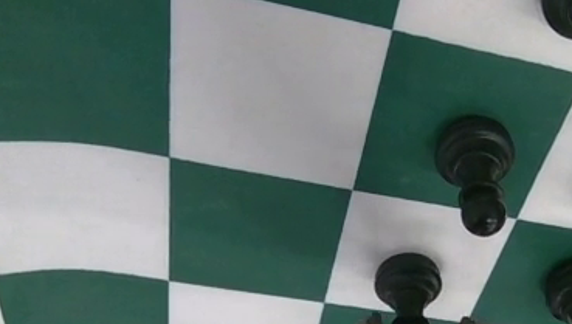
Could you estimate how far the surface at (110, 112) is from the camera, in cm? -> 13.6 cm, roughly.
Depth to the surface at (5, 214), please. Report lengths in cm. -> The depth is 15.5 cm.
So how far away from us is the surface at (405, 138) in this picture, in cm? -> 13.2 cm, roughly.
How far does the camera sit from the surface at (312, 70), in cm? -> 12.5 cm or so.
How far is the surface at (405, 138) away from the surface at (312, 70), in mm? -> It comes to 23 mm.
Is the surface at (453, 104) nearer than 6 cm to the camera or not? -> no
